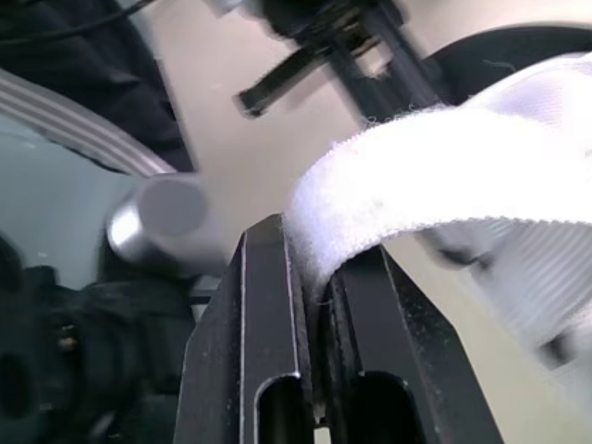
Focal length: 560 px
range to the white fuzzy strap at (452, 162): 72 mm
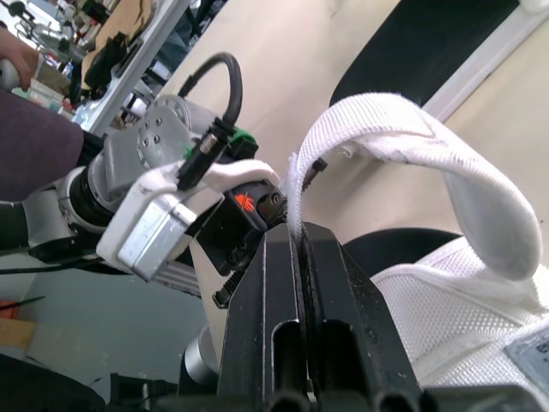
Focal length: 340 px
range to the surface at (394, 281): 150 mm
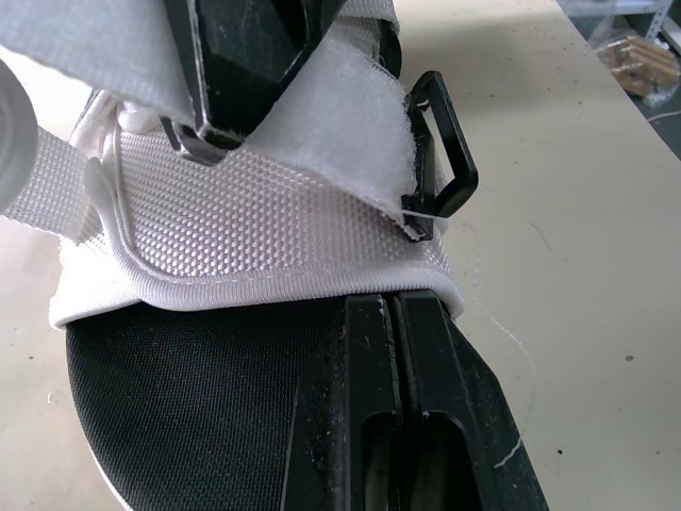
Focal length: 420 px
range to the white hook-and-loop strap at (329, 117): 70 mm
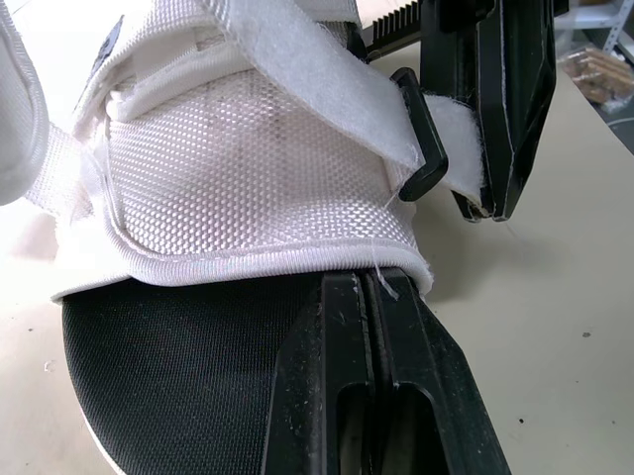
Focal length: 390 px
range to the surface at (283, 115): 98 mm
